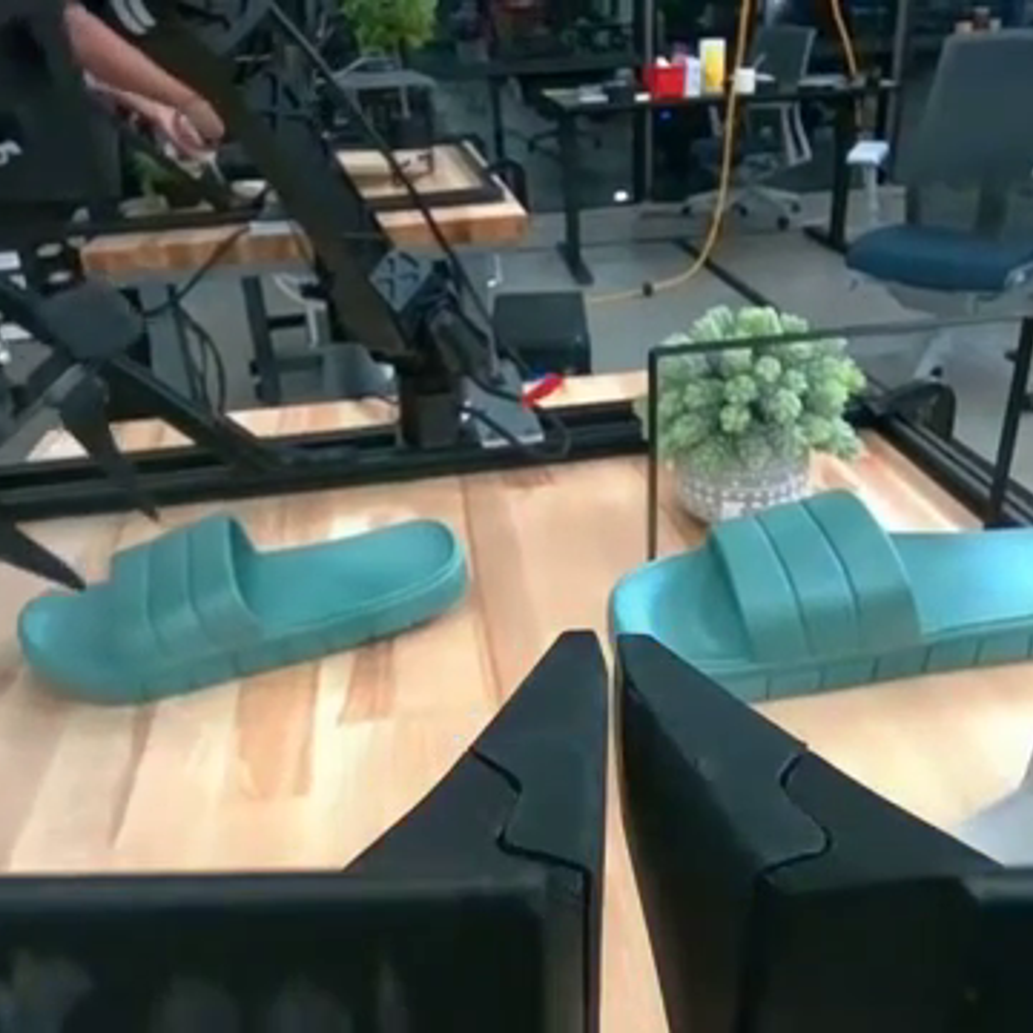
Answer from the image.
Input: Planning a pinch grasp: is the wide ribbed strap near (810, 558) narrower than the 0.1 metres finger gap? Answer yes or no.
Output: Yes
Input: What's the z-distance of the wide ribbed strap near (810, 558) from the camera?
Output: It's 44 centimetres away.
